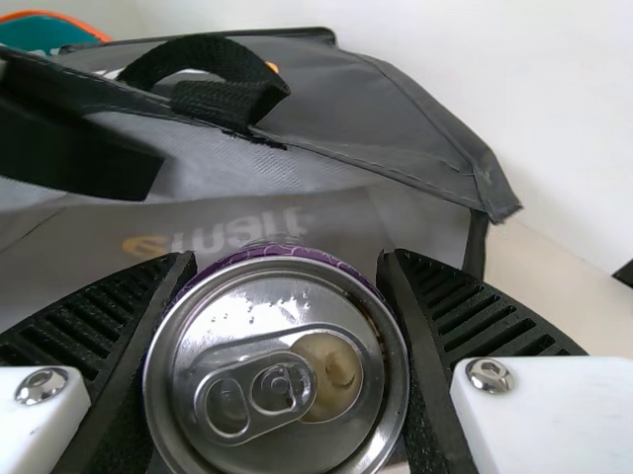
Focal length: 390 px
In this image, which is closer: the spot at (555, 346) or the spot at (109, 133)? -> spot at (555, 346)
In this image, which is closer: the spot at (512, 358) or the spot at (465, 34)? -> spot at (512, 358)
In this image, which is closer: the spot at (475, 296) or the spot at (472, 387)? -> spot at (472, 387)
How far does the camera sit from the spot at (62, 321)? Answer in metres. Number only. -> 0.081
What's the as-the-crow-flies distance from the spot at (62, 321) to the spot at (555, 346)? Answer in metres. Number only. -> 0.100
Determine the distance from the spot at (475, 296) to the spot at (472, 387). Answer in metres. Number only. -> 0.032
